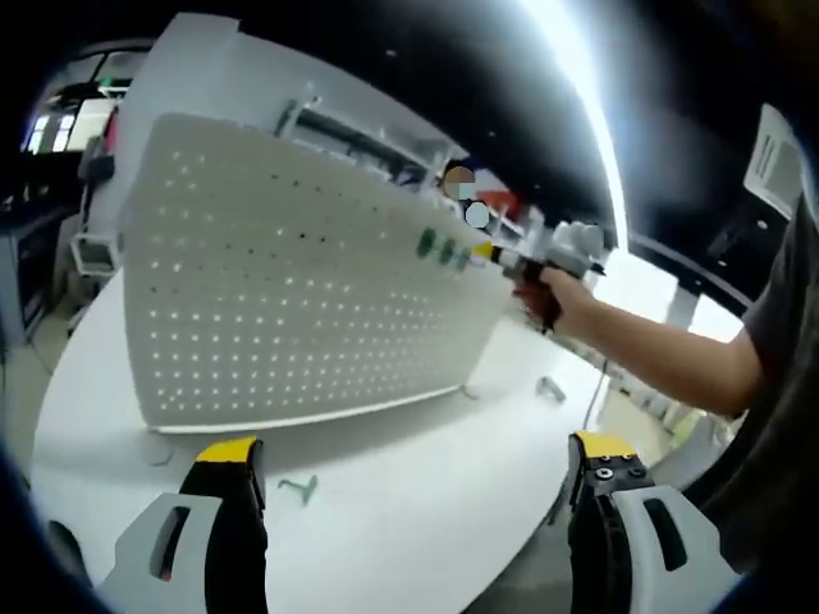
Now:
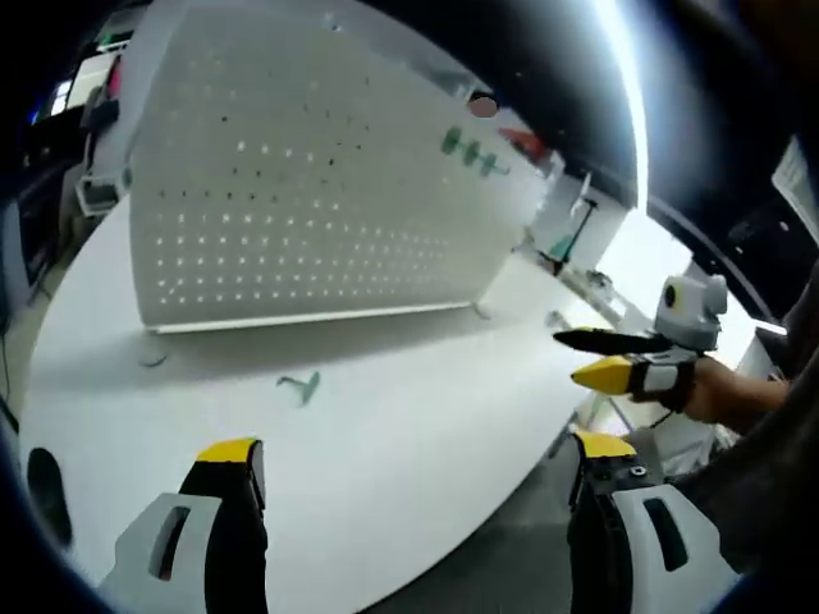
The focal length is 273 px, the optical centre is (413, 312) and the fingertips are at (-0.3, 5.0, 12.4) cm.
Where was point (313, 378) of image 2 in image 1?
[311, 481]
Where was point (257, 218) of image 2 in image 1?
[248, 318]
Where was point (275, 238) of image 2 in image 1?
[266, 337]
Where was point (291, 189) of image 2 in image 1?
[278, 290]
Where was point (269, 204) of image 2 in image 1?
[258, 304]
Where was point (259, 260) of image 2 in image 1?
[252, 357]
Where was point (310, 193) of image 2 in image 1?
[297, 294]
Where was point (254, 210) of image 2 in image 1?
[244, 310]
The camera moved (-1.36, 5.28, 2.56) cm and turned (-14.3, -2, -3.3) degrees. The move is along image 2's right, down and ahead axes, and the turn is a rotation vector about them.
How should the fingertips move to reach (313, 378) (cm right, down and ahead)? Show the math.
Match in image 1: (311, 481)
Lens distortion: too large to triangulate
Depth ≈ 30.1 cm
Right of the camera ≈ -11.9 cm
Down from the camera ≈ 7.8 cm
From the fingertips = (right, down, depth) − fingertips = (-11.9, 7.8, 30.1) − (-0.3, 5.0, 12.4) = (-11.6, 2.8, 17.7) cm
Between the fingers? no
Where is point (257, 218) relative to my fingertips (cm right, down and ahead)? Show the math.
Match in image 1: (248, 318)
Lens distortion: too large to triangulate
Depth ≈ 24.8 cm
Right of the camera ≈ -16.9 cm
Down from the camera ≈ -10.3 cm
From the fingertips = (right, down, depth) − fingertips = (-16.9, -10.3, 24.8) − (-0.3, 5.0, 12.4) = (-16.6, -15.3, 12.4) cm
Between the fingers? no
